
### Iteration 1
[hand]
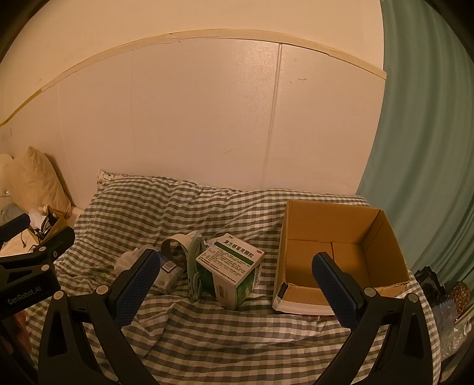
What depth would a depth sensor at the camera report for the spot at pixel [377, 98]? approx. 34.2cm

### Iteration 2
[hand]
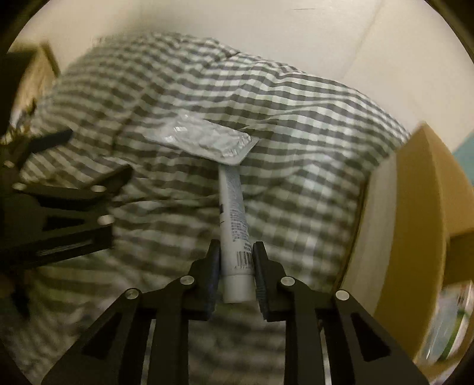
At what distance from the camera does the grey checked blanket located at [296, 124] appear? approx. 17.7cm
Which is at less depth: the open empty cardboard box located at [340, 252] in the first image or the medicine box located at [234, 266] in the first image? the medicine box
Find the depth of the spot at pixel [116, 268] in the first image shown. approx. 26.8cm
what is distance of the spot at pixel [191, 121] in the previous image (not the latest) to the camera approx. 43.3cm
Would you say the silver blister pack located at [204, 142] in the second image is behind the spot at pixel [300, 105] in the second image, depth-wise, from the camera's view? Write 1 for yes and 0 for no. 0
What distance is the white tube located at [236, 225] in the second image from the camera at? approx. 11.1cm
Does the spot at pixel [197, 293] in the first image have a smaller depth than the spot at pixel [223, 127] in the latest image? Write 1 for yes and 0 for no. 0
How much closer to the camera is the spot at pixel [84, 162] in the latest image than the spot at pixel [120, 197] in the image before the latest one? 26.5cm
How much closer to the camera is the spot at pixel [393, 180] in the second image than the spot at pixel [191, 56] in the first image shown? 22.8cm
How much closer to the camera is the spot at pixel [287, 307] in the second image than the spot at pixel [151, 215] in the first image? 34.5cm
